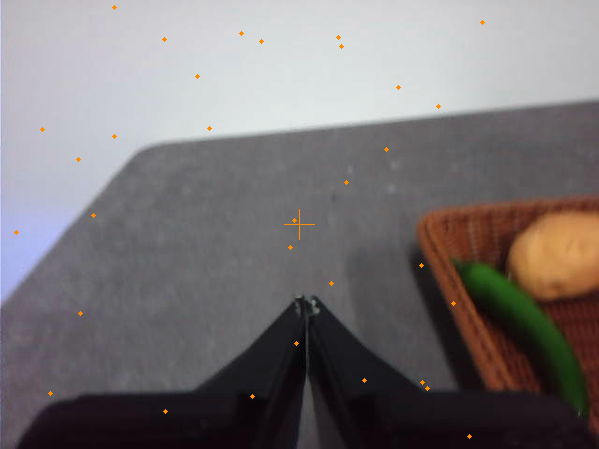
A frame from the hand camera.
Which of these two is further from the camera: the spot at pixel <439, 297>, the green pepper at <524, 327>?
the spot at pixel <439, 297>

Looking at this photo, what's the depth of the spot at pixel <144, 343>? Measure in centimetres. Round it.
~37 centimeters

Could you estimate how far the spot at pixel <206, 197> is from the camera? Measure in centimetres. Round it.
~59 centimeters

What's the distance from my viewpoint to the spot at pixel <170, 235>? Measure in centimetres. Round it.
~51 centimeters

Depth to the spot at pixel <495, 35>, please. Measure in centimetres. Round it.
~72 centimeters

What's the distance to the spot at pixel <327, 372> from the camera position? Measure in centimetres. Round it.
~9 centimeters

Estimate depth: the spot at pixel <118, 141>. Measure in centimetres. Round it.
~79 centimeters

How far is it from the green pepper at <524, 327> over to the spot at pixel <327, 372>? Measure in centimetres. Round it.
~25 centimeters

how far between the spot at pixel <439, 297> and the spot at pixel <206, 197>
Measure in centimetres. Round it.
~35 centimeters

